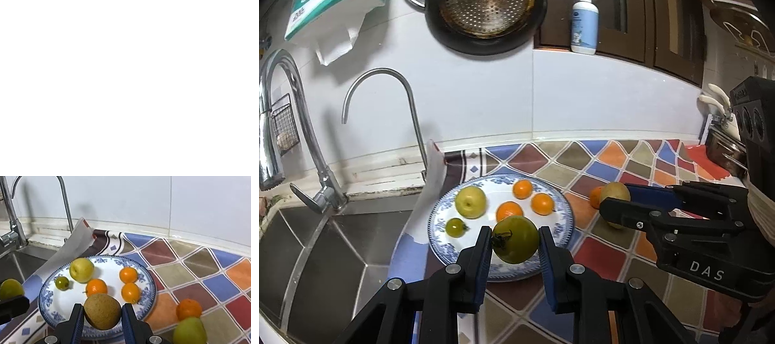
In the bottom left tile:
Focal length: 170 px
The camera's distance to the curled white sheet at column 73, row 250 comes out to 40.6 cm.
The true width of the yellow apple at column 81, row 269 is 4.9 cm.
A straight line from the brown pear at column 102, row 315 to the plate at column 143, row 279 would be 22.0 cm long.
